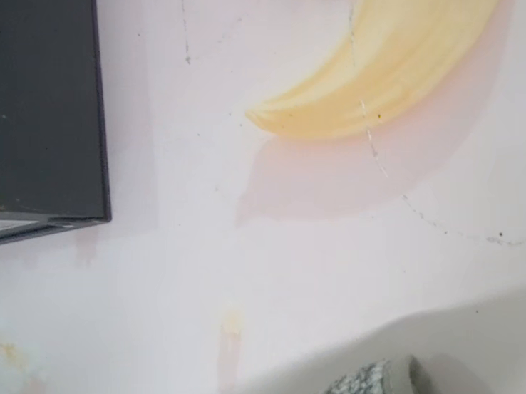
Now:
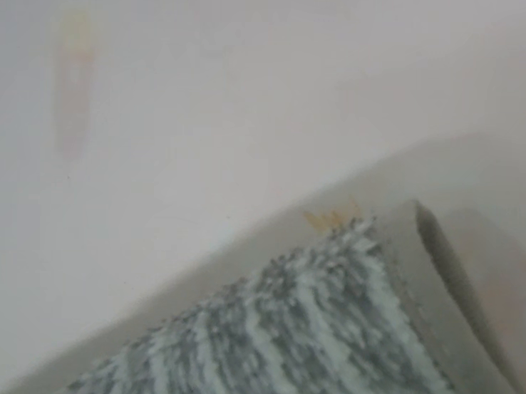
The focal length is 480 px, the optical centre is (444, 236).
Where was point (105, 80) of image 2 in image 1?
[245, 352]
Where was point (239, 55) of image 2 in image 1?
[320, 342]
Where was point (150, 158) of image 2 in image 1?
out of view
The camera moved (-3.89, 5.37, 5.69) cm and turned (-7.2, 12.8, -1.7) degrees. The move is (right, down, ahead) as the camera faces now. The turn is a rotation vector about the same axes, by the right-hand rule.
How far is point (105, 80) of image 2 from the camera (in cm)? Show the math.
Same point in image 1: (245, 352)
Lens distortion: small, but non-square pixels can throw off triangulation
Estimated depth: about 11.9 cm
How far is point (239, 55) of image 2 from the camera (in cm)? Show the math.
Same point in image 1: (320, 342)
Lens distortion: small, but non-square pixels can throw off triangulation
Estimated depth: about 11.4 cm
